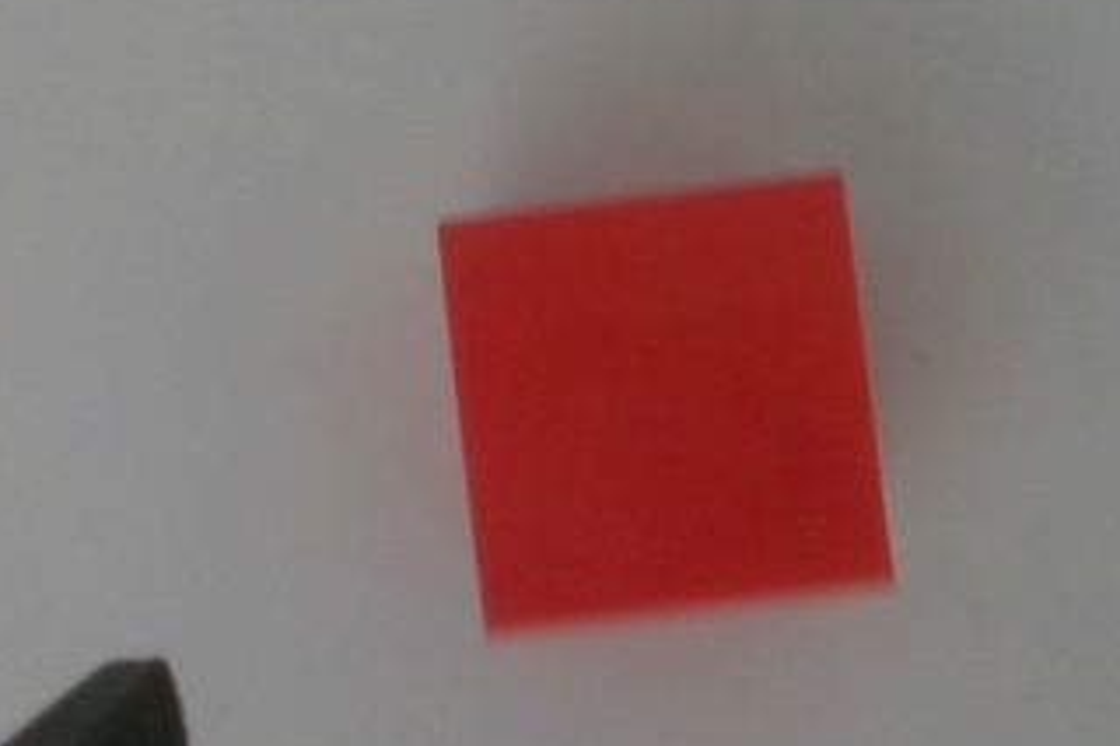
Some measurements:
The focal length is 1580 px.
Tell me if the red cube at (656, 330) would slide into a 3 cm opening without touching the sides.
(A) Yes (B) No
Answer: B
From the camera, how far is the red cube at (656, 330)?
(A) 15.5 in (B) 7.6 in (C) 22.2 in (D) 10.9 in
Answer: B
